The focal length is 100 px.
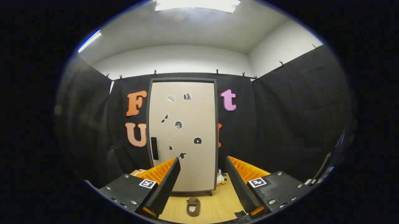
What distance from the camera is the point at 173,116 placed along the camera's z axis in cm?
48.2

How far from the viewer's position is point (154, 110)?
469mm

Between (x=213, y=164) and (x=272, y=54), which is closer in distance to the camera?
(x=213, y=164)

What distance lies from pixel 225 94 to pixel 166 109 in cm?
92.4

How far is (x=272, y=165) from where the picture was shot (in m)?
0.800

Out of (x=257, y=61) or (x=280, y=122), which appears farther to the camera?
(x=257, y=61)

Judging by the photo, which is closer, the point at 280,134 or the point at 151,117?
the point at 151,117

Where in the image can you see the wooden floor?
[218, 208]

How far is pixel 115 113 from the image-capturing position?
93.7cm

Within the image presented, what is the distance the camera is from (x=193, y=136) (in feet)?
1.598

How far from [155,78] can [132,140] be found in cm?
89.1

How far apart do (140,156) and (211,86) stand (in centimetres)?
110.3

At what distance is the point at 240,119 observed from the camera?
1222mm

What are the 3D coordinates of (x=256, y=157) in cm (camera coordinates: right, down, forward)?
(68.8, 61.2, 107.0)

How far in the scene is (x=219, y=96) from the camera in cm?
122.6

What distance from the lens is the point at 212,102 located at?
52.2cm

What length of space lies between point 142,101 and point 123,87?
1.510 ft

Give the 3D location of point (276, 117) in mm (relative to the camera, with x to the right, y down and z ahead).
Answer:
(798, 21, 890)
